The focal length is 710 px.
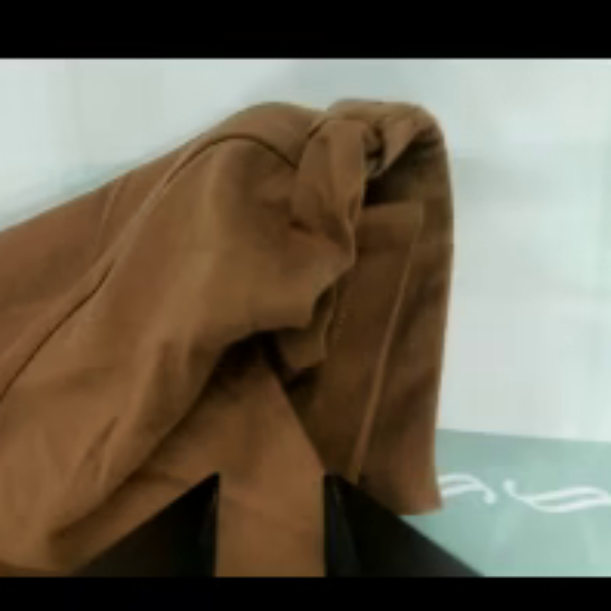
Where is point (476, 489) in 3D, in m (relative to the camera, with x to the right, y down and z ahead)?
(0.052, 0.056, 0.215)

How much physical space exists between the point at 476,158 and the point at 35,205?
0.459 feet

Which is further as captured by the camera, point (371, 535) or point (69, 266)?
point (69, 266)

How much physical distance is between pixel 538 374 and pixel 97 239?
13.5 centimetres

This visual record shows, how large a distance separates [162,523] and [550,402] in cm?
11.4

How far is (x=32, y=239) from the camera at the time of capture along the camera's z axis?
8.67 inches

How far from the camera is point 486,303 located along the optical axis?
19.9 cm

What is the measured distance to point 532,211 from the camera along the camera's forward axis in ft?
0.62

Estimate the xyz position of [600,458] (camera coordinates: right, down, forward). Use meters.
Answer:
(0.083, 0.043, 0.202)

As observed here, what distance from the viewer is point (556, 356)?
198 mm

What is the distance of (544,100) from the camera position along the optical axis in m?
0.18

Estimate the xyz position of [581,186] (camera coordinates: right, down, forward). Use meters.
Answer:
(0.069, -0.030, 0.185)

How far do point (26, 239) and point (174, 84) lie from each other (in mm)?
67

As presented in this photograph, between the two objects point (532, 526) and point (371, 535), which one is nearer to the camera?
point (371, 535)

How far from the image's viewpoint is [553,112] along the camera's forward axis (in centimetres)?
18.2

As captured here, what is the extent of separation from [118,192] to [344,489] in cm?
10.9

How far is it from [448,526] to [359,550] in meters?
0.08

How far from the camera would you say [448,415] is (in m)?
0.21

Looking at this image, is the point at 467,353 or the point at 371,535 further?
the point at 467,353

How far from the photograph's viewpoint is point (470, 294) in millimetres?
200

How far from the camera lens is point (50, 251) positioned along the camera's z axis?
219 millimetres
